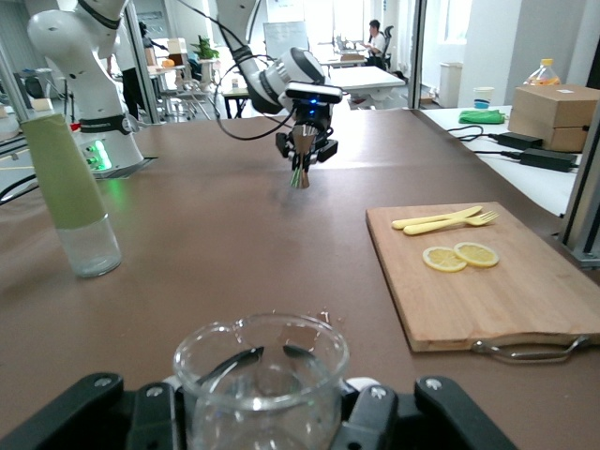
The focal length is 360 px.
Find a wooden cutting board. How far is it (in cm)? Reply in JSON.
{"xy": [534, 299], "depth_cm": 41.7}
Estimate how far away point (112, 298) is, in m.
0.50
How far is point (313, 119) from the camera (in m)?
0.73
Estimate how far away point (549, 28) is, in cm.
236.7
